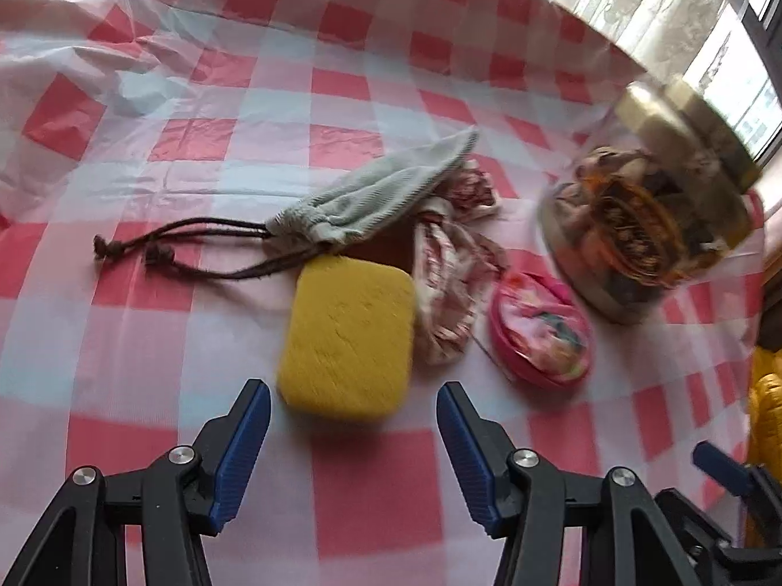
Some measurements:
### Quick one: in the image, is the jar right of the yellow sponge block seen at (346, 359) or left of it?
right

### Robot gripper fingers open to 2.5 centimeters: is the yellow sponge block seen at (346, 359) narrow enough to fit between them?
No

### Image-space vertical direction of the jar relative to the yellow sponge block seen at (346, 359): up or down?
up

